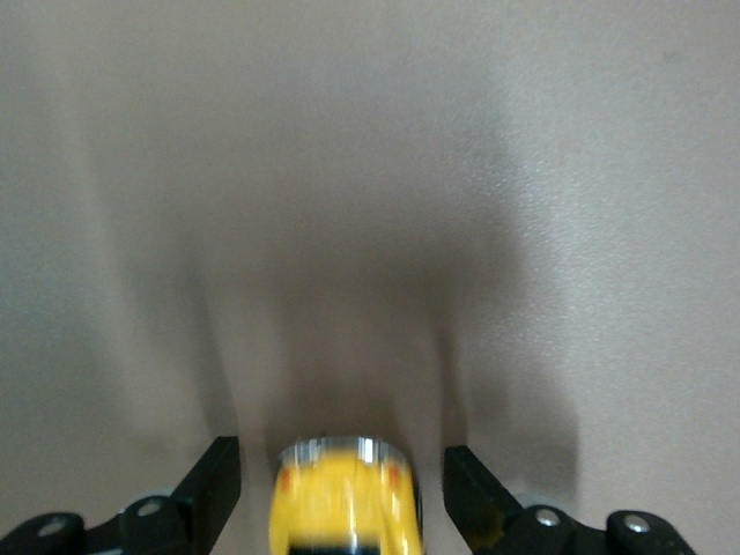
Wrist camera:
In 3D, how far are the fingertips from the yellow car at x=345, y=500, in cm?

I estimate 4.7cm.

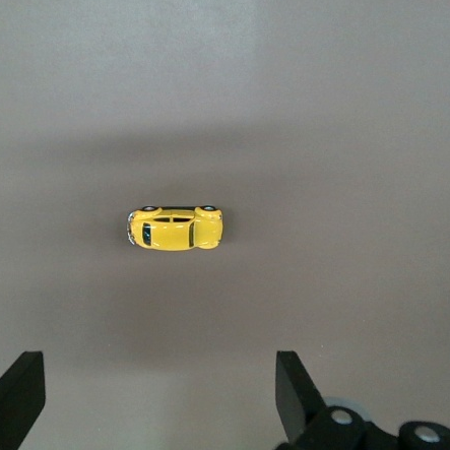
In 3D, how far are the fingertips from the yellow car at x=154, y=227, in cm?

I estimate 26.9cm.

